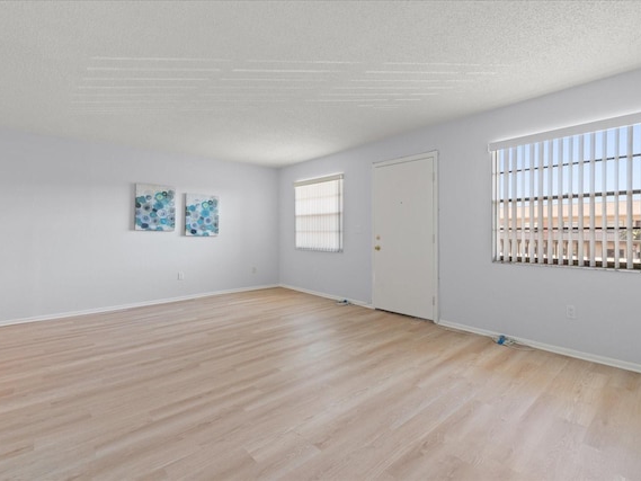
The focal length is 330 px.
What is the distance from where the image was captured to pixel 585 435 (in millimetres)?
1825

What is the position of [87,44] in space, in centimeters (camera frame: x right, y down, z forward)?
(-169, -142, 241)

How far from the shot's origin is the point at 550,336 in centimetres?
315

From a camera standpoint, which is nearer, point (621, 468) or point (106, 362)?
point (621, 468)

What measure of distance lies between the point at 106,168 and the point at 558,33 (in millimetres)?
5662

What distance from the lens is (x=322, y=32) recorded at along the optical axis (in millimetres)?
2248

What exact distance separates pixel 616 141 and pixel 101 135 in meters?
5.99

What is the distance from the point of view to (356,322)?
13.8 feet

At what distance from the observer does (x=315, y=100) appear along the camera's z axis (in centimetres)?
338

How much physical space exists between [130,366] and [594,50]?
456cm

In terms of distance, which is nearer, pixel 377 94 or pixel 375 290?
pixel 377 94

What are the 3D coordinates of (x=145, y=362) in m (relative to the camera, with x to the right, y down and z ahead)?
(-1.58, 1.10, 3.00)

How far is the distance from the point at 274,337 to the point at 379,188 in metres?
2.62

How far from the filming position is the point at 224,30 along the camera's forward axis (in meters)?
2.24

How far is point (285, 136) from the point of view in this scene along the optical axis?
15.3 ft

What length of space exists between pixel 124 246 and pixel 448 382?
498 centimetres

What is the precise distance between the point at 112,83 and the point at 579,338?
494 cm

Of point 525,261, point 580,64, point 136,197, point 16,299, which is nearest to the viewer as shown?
point 580,64

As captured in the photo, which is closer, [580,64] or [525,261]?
[580,64]

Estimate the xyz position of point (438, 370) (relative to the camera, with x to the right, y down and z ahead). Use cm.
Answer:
(101, 110, 274)

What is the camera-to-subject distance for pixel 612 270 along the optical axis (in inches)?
111

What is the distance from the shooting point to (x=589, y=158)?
116 inches

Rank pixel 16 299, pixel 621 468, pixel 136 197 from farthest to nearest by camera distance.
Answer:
pixel 136 197
pixel 16 299
pixel 621 468
